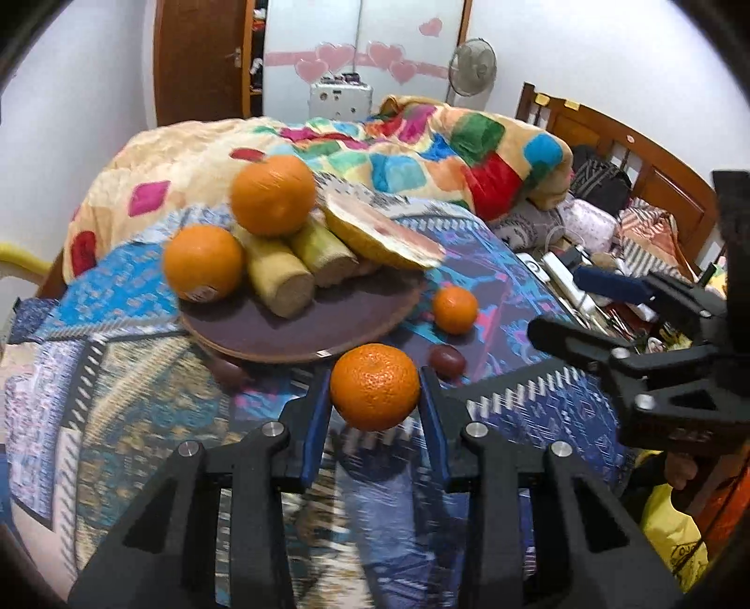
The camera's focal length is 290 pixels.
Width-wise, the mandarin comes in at thirty-five millimetres.
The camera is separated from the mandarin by one hundred one millimetres.
